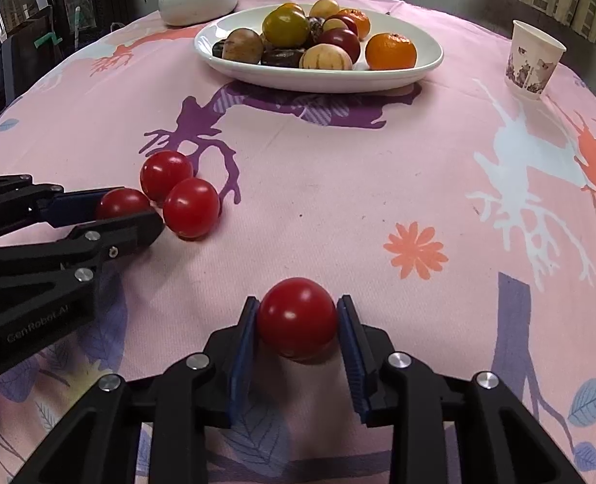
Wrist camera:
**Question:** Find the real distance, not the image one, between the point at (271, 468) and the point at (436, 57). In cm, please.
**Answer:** approx. 31.8cm

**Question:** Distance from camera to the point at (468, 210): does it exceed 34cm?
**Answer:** no

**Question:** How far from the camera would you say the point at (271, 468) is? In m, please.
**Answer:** approx. 0.091m

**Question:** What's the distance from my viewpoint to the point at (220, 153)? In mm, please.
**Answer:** approx. 183mm

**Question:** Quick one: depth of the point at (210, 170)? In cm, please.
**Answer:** approx. 17.4cm

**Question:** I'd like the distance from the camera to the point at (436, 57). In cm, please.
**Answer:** approx. 21.6cm

